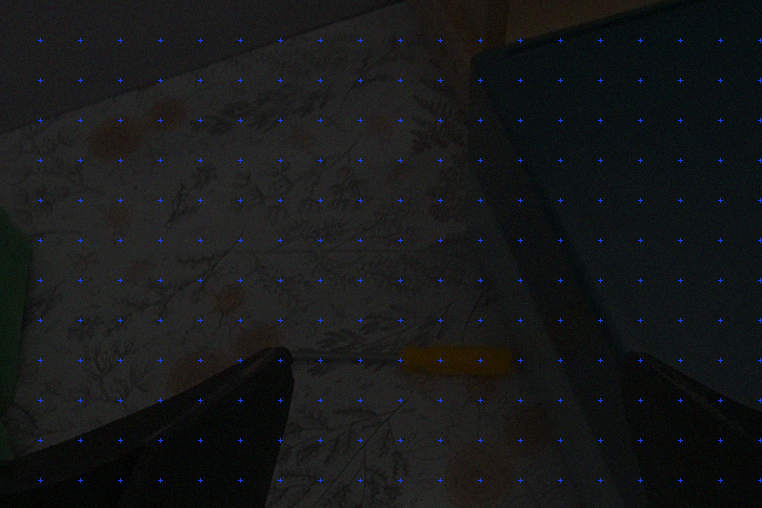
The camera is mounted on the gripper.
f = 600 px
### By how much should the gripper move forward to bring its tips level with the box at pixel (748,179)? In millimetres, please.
Approximately 110 mm

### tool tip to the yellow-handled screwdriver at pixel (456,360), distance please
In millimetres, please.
Approximately 213 mm

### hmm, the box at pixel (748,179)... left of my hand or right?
Right

